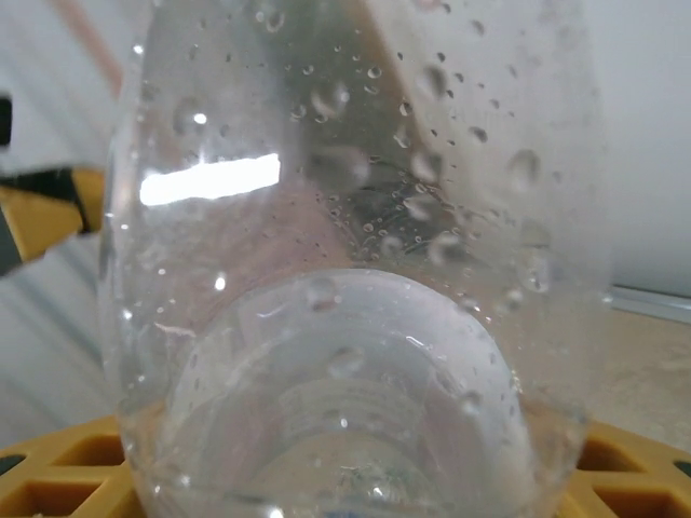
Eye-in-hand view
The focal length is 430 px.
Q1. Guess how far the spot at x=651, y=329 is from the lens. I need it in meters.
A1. The spot at x=651, y=329 sits about 0.49 m away.

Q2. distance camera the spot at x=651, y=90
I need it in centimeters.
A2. Close to 45 cm.

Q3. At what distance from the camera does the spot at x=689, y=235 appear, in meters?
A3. Roughly 0.51 m.

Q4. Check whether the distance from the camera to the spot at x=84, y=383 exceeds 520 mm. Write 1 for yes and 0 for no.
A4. 1

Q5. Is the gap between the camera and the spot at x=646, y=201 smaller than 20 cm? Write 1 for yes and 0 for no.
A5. 0

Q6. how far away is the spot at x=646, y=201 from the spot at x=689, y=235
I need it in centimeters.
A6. Best guess: 6 cm.

